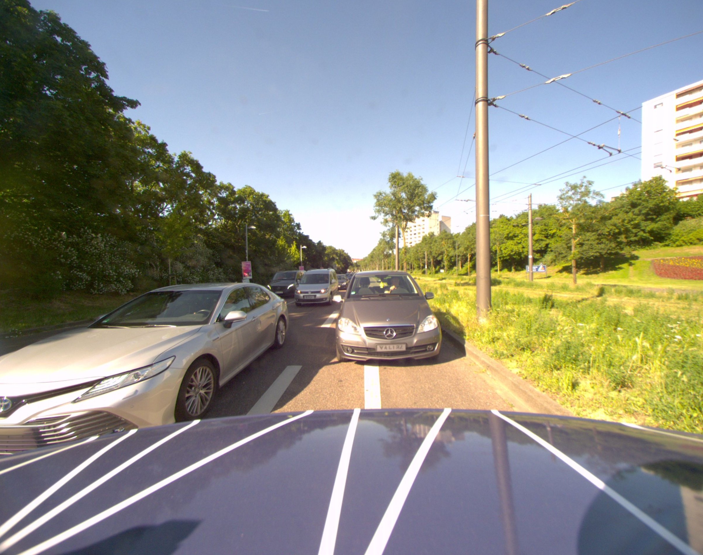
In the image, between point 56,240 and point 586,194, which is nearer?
point 56,240

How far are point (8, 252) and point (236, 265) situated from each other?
57.2ft

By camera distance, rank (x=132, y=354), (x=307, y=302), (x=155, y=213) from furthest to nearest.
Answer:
(x=155, y=213) > (x=307, y=302) > (x=132, y=354)

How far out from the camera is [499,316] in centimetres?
632

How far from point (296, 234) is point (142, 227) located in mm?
37812

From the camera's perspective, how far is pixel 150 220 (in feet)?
66.8

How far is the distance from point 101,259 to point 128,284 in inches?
82.1

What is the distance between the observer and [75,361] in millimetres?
2702

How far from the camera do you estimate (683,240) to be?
108ft

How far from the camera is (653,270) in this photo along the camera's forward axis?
30097 mm

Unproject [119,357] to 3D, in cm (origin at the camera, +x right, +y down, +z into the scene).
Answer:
(-233, 81, 276)

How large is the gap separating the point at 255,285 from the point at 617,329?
31406 mm

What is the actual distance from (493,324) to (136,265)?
20797 mm

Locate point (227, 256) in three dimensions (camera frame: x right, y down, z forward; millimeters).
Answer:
(-15123, -2622, 33147)

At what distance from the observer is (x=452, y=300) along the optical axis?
10.3 meters

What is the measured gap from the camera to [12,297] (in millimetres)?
11495

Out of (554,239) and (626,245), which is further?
(554,239)

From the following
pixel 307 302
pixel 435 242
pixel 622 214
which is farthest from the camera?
pixel 435 242

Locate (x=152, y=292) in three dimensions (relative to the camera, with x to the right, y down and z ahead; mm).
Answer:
(-12758, 937, 17544)

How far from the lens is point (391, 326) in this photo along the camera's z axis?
4.25 meters

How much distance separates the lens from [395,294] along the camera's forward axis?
5.40 meters

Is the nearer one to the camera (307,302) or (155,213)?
(307,302)

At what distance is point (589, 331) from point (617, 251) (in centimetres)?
4649
